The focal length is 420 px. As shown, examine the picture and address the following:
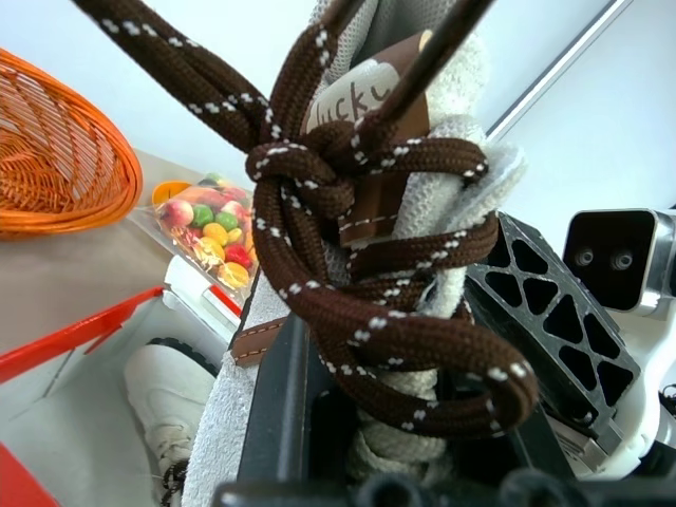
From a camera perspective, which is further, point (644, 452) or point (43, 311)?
point (43, 311)

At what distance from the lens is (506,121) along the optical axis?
1.043 meters

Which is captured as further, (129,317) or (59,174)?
(59,174)

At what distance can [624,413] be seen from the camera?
0.120 metres

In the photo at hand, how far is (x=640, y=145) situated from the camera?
1013 millimetres

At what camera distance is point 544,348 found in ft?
0.294

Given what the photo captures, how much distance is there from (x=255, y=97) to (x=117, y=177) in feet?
1.373

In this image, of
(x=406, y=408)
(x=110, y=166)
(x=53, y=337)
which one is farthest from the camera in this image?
(x=110, y=166)

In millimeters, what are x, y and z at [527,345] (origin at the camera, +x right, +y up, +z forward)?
(42, -20, 92)

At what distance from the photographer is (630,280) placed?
5.93 inches

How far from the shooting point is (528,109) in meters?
1.018

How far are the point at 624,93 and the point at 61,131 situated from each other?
3.752ft

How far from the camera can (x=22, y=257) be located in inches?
13.85

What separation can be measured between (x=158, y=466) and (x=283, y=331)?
27.4 cm

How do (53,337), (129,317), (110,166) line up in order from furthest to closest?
1. (110,166)
2. (129,317)
3. (53,337)

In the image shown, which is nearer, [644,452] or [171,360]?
[644,452]

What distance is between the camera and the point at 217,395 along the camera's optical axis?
0.091 m

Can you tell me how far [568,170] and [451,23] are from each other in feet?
3.866

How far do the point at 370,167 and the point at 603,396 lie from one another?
0.317 feet

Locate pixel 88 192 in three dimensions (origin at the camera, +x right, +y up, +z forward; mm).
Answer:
(-257, 64, 427)

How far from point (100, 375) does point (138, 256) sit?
165 mm

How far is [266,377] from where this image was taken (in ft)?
0.218

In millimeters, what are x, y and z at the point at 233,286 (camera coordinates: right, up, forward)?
(-117, -36, 474)
